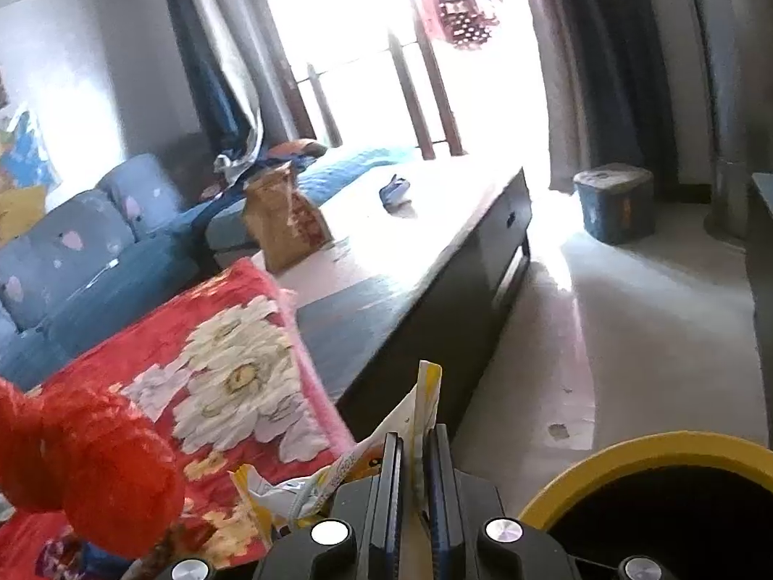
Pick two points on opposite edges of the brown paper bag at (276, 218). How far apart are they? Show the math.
Actual size ≈ 17.2 cm
Endpoints: (251, 234), (308, 200)
Apparent size = √((308 - 251)² + (234 - 200)²) = 66 px
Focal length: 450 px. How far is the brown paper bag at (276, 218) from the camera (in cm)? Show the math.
Distance = focal length × actual size / apparent size = 450 × 17.2 / 66 = 117.3 cm
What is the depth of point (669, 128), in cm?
148.1
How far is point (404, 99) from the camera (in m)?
2.232
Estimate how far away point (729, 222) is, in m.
1.338
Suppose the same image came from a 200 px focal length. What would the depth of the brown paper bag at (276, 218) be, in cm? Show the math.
Distance = focal length × actual size / apparent size = 200 × 17.2 / 66 = 52.1 cm
